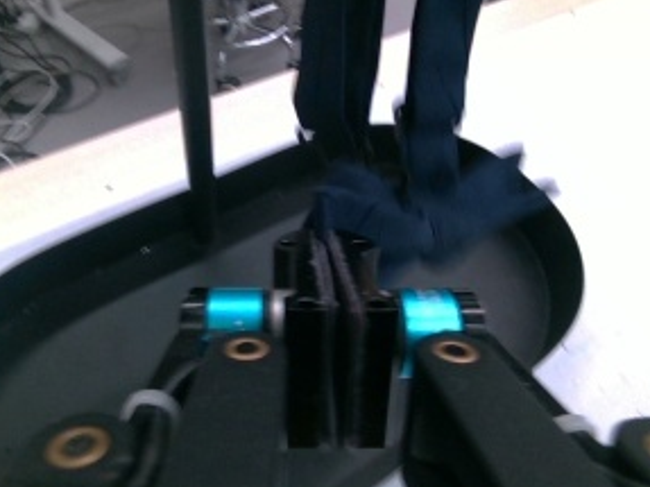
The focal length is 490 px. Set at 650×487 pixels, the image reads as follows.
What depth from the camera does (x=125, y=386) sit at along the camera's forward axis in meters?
0.203

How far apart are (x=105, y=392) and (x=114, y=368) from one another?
0.037 ft

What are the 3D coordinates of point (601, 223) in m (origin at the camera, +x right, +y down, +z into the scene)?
(0.151, -0.011, 0.287)

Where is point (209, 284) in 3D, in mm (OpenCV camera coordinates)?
(-57, 20, 238)

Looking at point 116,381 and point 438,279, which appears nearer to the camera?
point 116,381

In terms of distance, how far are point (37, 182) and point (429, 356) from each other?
0.979 feet

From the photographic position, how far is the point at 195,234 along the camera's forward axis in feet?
0.818

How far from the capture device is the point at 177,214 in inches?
9.51

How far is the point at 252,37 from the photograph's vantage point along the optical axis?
1.403 meters

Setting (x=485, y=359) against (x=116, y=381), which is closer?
(x=485, y=359)

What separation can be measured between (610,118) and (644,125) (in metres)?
0.021

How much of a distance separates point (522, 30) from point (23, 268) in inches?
15.75

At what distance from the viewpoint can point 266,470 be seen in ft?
0.158

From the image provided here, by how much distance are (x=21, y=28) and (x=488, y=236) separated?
5.748ft

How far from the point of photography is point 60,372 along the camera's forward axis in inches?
8.04

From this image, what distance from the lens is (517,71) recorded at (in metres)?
0.373

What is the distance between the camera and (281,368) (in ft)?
0.217

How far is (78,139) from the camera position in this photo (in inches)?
48.11

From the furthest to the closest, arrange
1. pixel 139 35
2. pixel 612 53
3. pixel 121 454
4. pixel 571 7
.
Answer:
pixel 139 35, pixel 571 7, pixel 612 53, pixel 121 454

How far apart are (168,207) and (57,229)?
82 mm

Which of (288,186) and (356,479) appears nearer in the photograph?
(356,479)

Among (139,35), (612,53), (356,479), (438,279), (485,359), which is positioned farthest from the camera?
(139,35)

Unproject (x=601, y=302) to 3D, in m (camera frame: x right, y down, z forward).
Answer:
(0.133, 0.029, 0.254)
